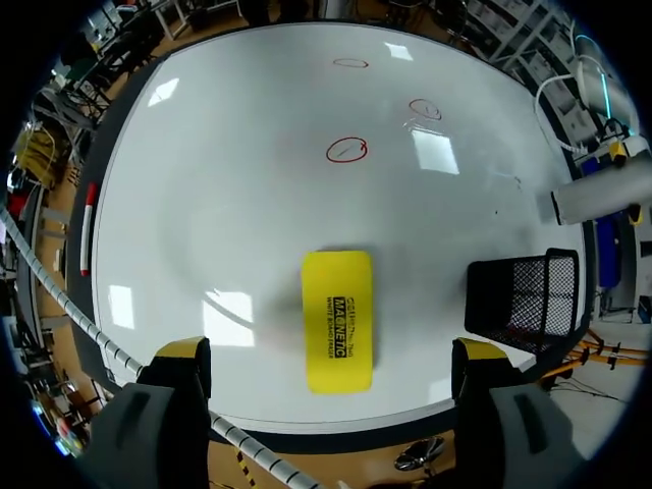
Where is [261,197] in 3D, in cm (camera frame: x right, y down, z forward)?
(-6.1, -4.6, 17.7)

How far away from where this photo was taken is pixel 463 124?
20.2 cm

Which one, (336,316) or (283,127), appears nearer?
(336,316)

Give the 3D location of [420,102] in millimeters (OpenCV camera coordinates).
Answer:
(109, -180, 201)

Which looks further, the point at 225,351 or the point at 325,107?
the point at 325,107

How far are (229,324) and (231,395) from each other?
0.08 metres

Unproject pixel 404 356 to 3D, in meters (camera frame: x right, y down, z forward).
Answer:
(0.067, 0.096, 0.169)

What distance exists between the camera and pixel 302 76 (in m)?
0.20

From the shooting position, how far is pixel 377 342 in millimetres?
169

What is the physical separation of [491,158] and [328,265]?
248 mm

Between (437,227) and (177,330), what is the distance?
26.9cm

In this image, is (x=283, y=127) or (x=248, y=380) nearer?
(x=248, y=380)

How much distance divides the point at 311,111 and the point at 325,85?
0.162 feet

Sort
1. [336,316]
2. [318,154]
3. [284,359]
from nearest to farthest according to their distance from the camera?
1. [336,316]
2. [284,359]
3. [318,154]

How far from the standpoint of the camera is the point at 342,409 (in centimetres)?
16.0

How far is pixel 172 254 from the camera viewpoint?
16.6 cm

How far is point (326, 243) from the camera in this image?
6.91 inches

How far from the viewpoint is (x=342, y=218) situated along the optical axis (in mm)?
179

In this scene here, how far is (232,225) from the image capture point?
173mm

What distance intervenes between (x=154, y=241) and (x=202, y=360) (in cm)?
17.2

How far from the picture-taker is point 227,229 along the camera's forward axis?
0.564 ft

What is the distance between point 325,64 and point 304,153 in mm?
151

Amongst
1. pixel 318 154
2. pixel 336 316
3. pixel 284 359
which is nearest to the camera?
pixel 336 316
